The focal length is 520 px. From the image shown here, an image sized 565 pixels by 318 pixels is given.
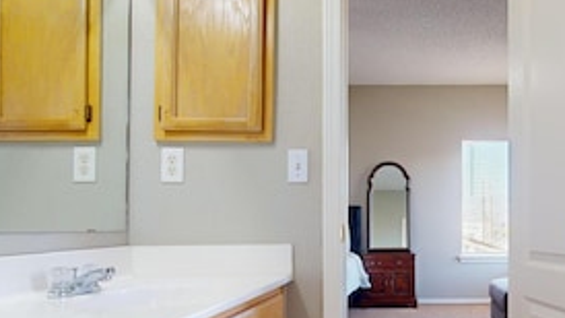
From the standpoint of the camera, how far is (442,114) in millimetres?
6079

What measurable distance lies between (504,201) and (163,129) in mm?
4878

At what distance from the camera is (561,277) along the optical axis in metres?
1.23

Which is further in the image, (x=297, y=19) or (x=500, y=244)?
(x=500, y=244)

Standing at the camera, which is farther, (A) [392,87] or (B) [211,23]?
(A) [392,87]

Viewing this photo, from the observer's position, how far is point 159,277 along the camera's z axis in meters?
1.87

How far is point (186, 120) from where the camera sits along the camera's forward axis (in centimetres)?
191

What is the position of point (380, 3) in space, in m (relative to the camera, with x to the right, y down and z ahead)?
(0.77, -1.17, 4.03)

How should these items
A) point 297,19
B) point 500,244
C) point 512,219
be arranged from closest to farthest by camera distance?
1. point 512,219
2. point 297,19
3. point 500,244

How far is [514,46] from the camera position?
5.31 feet

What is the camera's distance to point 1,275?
1399 millimetres

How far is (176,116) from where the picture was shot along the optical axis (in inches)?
75.9

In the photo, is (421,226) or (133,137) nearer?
(133,137)

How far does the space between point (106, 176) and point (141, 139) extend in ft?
0.56

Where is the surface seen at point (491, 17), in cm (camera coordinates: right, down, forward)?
(168, -114, 404)

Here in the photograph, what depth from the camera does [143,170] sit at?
6.44ft

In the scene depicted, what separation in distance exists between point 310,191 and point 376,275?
4200mm

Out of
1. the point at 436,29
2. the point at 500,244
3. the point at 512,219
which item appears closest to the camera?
the point at 512,219

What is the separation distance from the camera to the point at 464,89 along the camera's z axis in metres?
6.07

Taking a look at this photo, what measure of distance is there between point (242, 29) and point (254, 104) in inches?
9.9

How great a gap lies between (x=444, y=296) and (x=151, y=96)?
4781 millimetres

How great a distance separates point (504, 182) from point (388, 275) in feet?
5.82

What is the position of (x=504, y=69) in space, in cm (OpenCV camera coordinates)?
(236, -98, 529)
